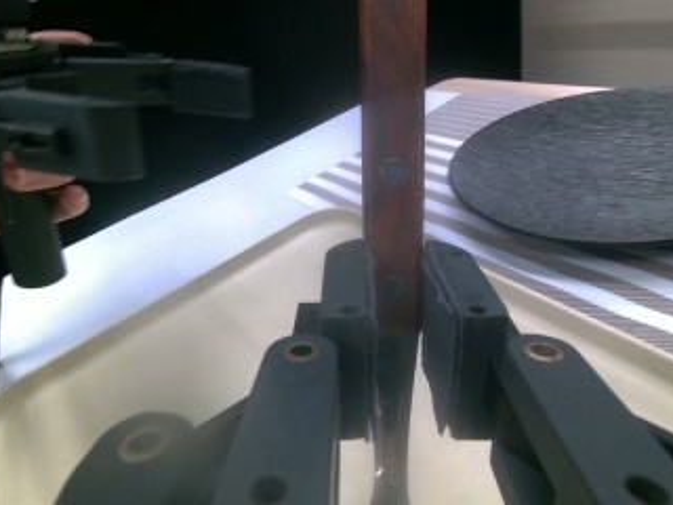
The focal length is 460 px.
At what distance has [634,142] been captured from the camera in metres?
0.31

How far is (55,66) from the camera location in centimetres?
19.4

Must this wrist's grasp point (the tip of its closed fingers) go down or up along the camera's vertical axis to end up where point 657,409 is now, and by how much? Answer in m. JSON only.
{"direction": "down", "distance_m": 0.052}

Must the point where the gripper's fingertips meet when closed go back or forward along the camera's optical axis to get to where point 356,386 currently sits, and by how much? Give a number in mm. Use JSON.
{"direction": "back", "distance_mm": 38}

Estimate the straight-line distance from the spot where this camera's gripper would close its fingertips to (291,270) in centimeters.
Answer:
20.7

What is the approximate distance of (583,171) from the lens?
0.986ft

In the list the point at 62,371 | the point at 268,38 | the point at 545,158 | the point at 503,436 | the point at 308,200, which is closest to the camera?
the point at 503,436

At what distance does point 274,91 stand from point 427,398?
77.7 cm

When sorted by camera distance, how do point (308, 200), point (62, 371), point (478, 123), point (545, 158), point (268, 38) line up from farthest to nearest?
1. point (268, 38)
2. point (478, 123)
3. point (308, 200)
4. point (545, 158)
5. point (62, 371)

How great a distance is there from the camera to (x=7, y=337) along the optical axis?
1.157 ft

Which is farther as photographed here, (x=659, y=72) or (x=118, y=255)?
(x=659, y=72)

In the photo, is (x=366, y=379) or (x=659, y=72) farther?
(x=659, y=72)

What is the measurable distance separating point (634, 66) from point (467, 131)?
4.035ft

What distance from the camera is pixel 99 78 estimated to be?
0.20m

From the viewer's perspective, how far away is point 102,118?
0.13m

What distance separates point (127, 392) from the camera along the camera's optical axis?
260mm

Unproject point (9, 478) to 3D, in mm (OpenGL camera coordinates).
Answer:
(-162, -112, -232)

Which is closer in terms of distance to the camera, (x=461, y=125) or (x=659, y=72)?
(x=461, y=125)

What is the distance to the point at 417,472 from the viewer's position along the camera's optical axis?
17.5 centimetres

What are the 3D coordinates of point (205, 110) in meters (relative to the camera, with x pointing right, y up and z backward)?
(-0.064, 0.070, -0.227)

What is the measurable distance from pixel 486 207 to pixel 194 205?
301mm

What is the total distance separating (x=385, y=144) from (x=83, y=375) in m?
0.27

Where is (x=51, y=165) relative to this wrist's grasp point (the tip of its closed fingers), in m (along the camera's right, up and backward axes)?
(-0.099, 0.033, -0.029)

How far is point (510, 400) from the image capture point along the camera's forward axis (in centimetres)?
6.9

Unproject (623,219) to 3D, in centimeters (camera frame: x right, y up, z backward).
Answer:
(15.8, 1.8, -24.5)

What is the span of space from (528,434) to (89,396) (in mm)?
271

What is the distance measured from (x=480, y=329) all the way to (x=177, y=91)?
20.0 centimetres
